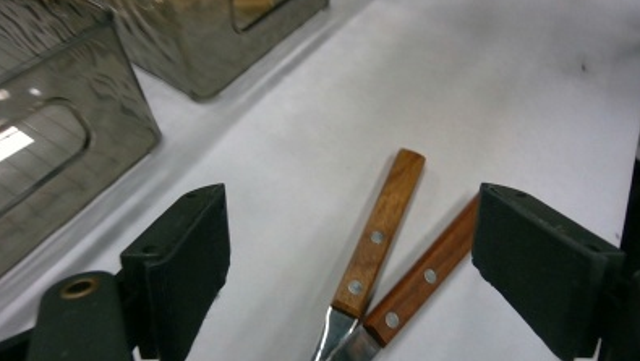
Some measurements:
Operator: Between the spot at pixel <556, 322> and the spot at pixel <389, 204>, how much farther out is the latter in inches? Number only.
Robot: 4.1
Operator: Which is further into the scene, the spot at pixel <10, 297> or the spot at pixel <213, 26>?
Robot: spot at pixel <213, 26>
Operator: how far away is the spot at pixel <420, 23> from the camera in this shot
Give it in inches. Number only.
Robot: 11.2
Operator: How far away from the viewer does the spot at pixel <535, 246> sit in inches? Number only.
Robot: 3.0
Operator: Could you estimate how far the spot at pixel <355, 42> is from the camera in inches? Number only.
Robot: 10.4
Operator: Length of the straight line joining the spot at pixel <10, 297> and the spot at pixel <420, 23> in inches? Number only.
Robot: 12.1
